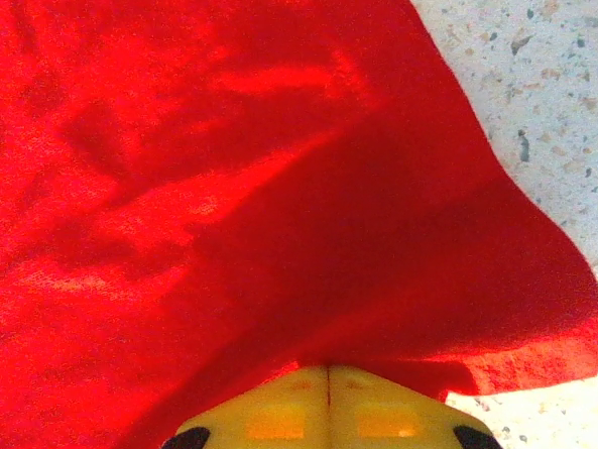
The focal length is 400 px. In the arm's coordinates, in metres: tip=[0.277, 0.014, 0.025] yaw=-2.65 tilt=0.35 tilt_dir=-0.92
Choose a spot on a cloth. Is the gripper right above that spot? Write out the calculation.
Cloth: pixel (256, 188)
Spot straight below the gripper: (332, 363)
Gap right in the picture ≈ -0.018 m
Gap up in the picture ≈ 0.046 m
Picture right, in the arm's axes = (cos(yaw), sin(yaw)) = (cos(-2.65), sin(-2.65)) = (-0.882, -0.472)
Picture up, in the arm's axes = (-sin(yaw), cos(yaw)) = (0.472, -0.882)
Move = gap right * picture right + gap up * picture up = -0.018 * (-0.882, -0.472) + 0.046 * (0.472, -0.882) = (0.038, -0.032) m
Target = tip + move = (0.277, 0.014) + (0.038, -0.032) = (0.315, -0.018) m
Distance to move = sqrt(0.038^2 + (-0.032)^2) = 0.050 m
Lined up (within 0.02 m)? 0.050 >= 0.02, so no
